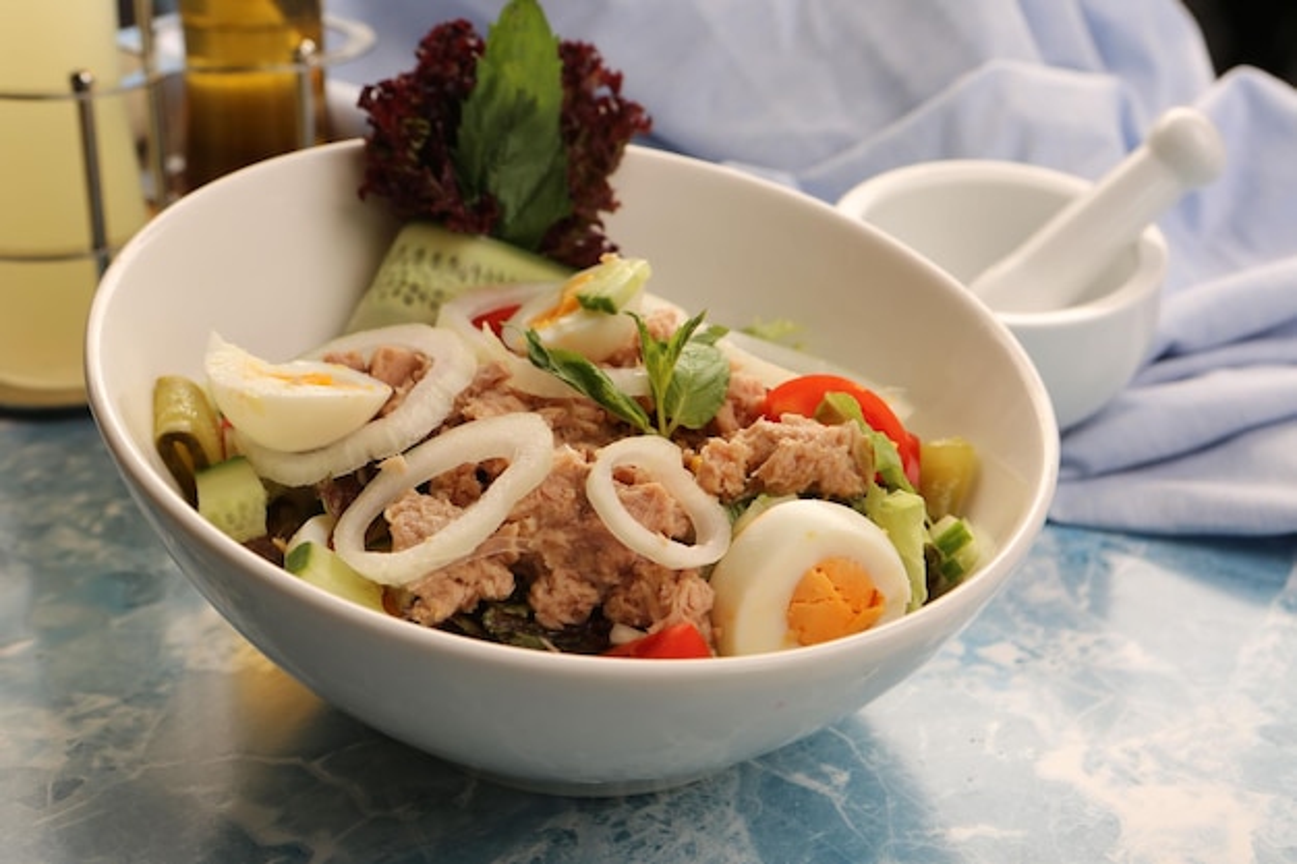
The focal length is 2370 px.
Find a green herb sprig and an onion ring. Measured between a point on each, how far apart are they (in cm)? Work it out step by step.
Green herb sprig: pixel (666, 371), depth ≈ 56.0 cm
Onion ring: pixel (384, 427), depth ≈ 55.1 cm
Gap in the image plane ≈ 6.7 cm
Depth gap = 56.0 − 55.1 = 0.9 cm
Total distance = √(gap in the image plane² + depth gap²) = √(6.7² + 0.9²) = 6.8 cm
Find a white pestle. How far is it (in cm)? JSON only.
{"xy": [1105, 218], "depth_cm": 69.8}
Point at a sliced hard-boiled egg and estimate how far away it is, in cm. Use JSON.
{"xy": [804, 579], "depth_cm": 52.2}
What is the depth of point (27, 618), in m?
0.587
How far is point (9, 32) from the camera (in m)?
0.651
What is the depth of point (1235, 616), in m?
0.637
